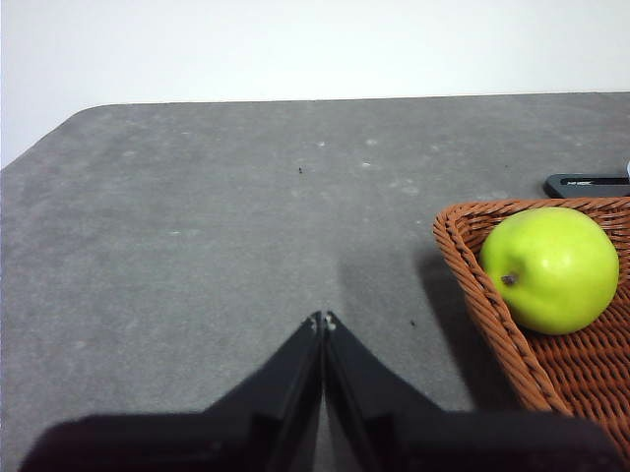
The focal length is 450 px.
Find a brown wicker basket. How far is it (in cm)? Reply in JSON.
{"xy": [569, 374], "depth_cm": 25.0}
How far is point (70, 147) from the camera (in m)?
0.580
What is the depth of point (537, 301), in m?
0.240
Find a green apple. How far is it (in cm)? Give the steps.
Pixel: (549, 260)
Edge pixels: (520, 211), (588, 323)
Apparent size = √((588 - 520)² + (323 - 211)²) = 131 px
Physical size ≈ 7.1 cm
Depth = focal length · physical size / apparent size = 450 · 7.1 / 131 = 24.4 cm
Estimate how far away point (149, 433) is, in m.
0.054
